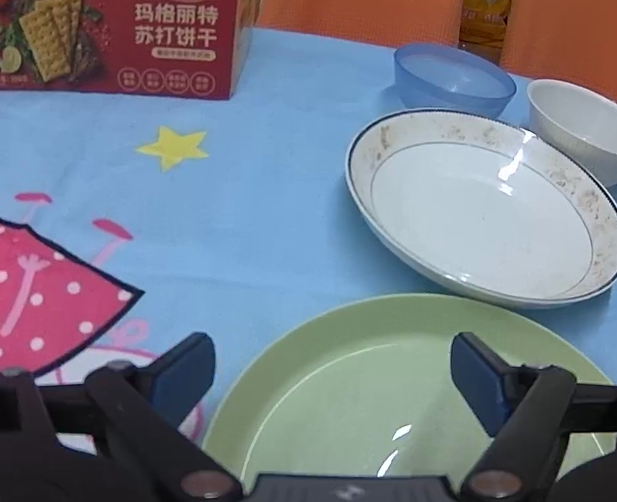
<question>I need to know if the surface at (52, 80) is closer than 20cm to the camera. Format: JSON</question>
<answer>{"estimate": false}</answer>
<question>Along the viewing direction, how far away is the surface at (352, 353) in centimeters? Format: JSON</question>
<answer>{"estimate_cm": 20.2}</answer>
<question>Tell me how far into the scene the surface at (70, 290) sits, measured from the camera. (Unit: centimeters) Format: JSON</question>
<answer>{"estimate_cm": 21.8}</answer>
